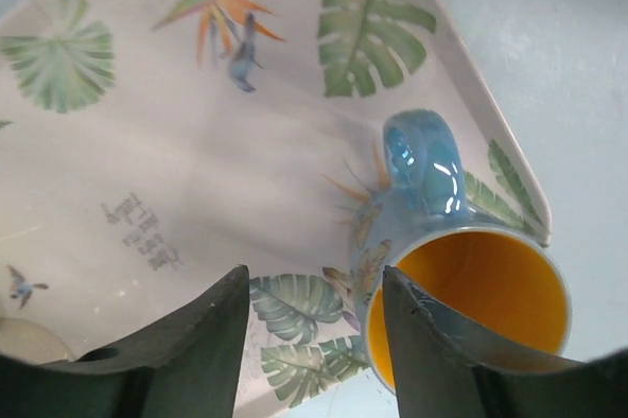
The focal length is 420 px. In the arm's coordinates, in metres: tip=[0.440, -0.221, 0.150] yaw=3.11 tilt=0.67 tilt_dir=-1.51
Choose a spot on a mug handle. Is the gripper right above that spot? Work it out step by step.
Mug handle: pixel (424, 167)
Going straight down, the gripper lands at: (331, 212)
Gap right in the image ≈ 0.042 m
Gap up in the image ≈ 0.036 m
Image right, in the arm's axes = (cos(yaw), sin(yaw)) = (cos(3.11), sin(3.11)) = (-1.000, 0.032)
Image up, in the arm's axes = (-sin(yaw), cos(yaw)) = (-0.032, -1.000)
Move = gap right * image right + gap up * image up = 0.042 * (-1.000, 0.032) + 0.036 * (-0.032, -1.000) = (-0.043, -0.035) m
Goal = tip + move = (0.440, -0.221) + (-0.043, -0.035) = (0.397, -0.256) m
Length of the move = sqrt((-0.043)^2 + (-0.035)^2) = 0.055 m
Lined up (within 0.02 m)? 0.055 >= 0.02, so no
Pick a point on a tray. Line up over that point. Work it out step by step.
Tray: pixel (181, 119)
Going straight down, the gripper lands at: (331, 212)
Gap right in the image ≈ -0.094 m
Gap up in the image ≈ 0.060 m
Image right, in the arm's axes = (cos(yaw), sin(yaw)) = (cos(3.11), sin(3.11)) = (-1.000, 0.032)
Image up, in the arm's axes = (-sin(yaw), cos(yaw)) = (-0.032, -1.000)
Move = gap right * image right + gap up * image up = -0.094 * (-1.000, 0.032) + 0.060 * (-0.032, -1.000) = (0.092, -0.063) m
Goal = tip + move = (0.440, -0.221) + (0.092, -0.063) = (0.532, -0.284) m
Length of the move = sqrt(0.092^2 + (-0.063)^2) = 0.112 m
Lined up before the move (within 0.02 m)? 0.112 >= 0.02, so no
